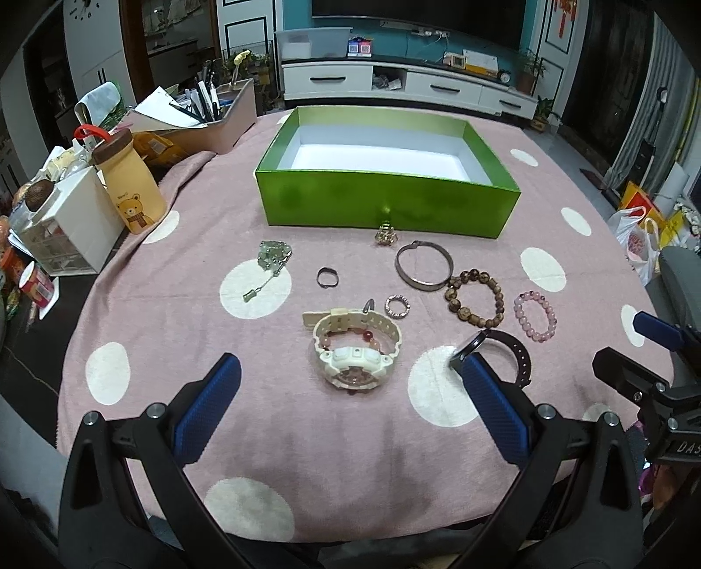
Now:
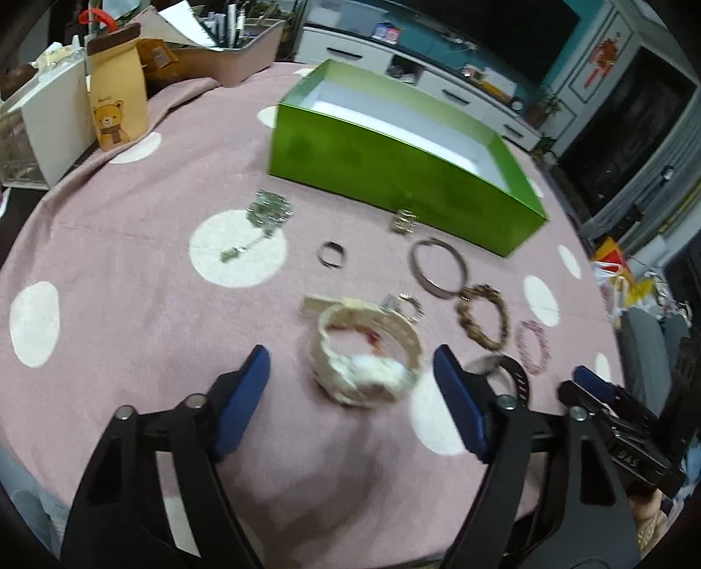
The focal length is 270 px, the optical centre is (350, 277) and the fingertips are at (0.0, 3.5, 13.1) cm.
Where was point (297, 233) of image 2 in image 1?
[298, 267]
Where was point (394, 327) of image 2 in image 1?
[380, 323]
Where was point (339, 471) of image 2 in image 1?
[353, 448]
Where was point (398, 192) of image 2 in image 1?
[377, 211]
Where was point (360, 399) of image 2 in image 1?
[355, 383]
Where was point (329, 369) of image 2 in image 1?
[321, 362]
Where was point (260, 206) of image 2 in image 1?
[265, 254]
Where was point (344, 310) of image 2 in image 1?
[333, 318]
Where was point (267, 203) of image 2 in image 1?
[269, 250]
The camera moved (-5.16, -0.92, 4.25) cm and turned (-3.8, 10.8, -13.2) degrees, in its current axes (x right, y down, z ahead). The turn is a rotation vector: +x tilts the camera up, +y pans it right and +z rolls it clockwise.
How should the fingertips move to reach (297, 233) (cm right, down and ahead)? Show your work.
In image 1: (298, 267)
Lens distortion: small
Without the rotation = (298, 267) rotated by (3.8, -10.8, 13.2) degrees = (249, 230)
Disparity in x = 249 − 297 = -48 px
Pixels from centre = 249 − 350 = -101 px
Depth = (focal length × move right − pixels from centre × move ahead) / disparity = (270 × (-5.16) − (-101) × 4.25) / (-48) = (-1393.2 − (-429.25)) / (-48) = -963.95 / (-48) = 20.1 cm
Right of the camera ≈ -4.0 cm
Down from the camera ≈ -3.4 cm
Offset = (right, down, depth) − fingertips = (-4.0, -3.4, 20.1) − (0.0, 3.5, 13.1) = (-4.0, -6.9, 7.0) cm
Between the fingers? no
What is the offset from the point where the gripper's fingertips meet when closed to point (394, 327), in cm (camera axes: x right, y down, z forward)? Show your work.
In image 1: (380, 323)
Lens distortion: small
Without the rotation = (380, 323) rotated by (3.8, -10.8, 13.2) degrees = (320, 305)
Disparity in x = 320 − 394 = -74 px
Pixels from centre = 320 − 350 = -30 px
Depth = (focal length × move right − pixels from centre × move ahead) / disparity = (270 × (-5.16) − (-30) × 4.25) / (-74) = (-1393.2 − (-127.5)) / (-74) = -1265.7 / (-74) = 17.1 cm
Right of the camera = (x − centre x) × depth / focal length = (394 − 350) × 17.1 / 270 = 2.8 cm
Down from the camera = (y − centre y) × depth / focal length = (327 − 277) × 17.1 / 270 = 3.2 cm
Offset = (right, down, depth) − fingertips = (2.8, 3.2, 17.1) − (0.0, 3.5, 13.1) = (2.8, -0.3, 4.0) cm
Between the fingers? no
